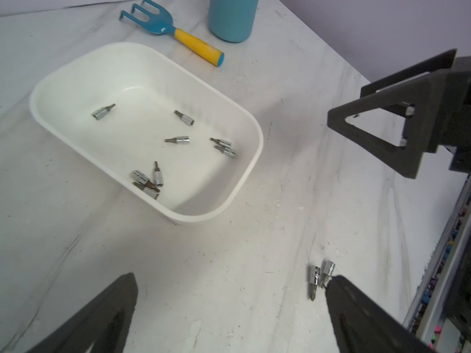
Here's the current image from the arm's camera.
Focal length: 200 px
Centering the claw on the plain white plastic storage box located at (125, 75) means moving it 161 millimetres left and 77 millimetres up.
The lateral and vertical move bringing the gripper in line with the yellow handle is 44 millimetres left and 109 millimetres up.
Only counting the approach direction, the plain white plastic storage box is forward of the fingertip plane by 264 millimetres.
